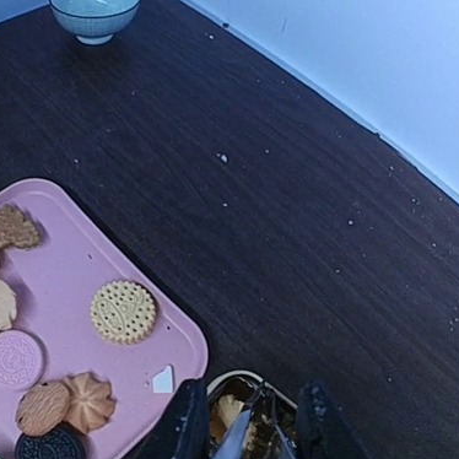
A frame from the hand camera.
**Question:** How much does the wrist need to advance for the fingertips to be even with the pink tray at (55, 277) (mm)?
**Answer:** approx. 170 mm

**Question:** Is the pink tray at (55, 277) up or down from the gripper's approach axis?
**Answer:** down

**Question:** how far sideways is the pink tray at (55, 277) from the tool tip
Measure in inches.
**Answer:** 5.8 in to the left

